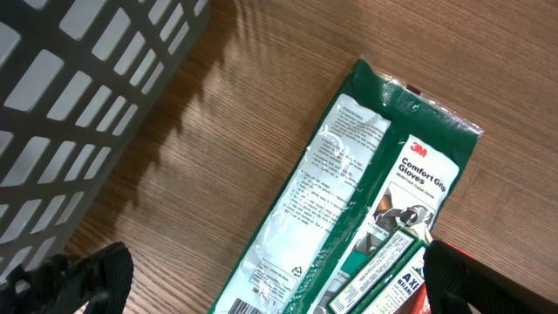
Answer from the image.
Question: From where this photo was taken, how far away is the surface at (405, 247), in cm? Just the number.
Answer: 21.8

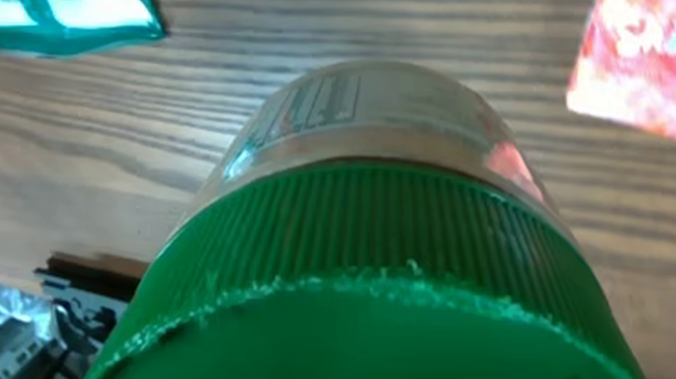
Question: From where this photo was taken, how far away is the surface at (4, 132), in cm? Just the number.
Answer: 44.0

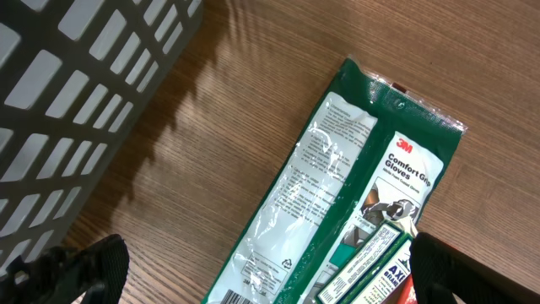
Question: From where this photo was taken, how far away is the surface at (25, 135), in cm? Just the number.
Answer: 12.5

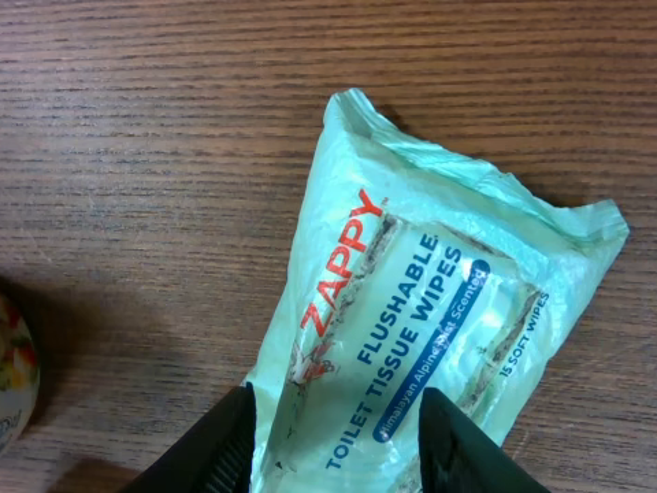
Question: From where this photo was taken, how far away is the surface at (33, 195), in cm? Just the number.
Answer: 14.1

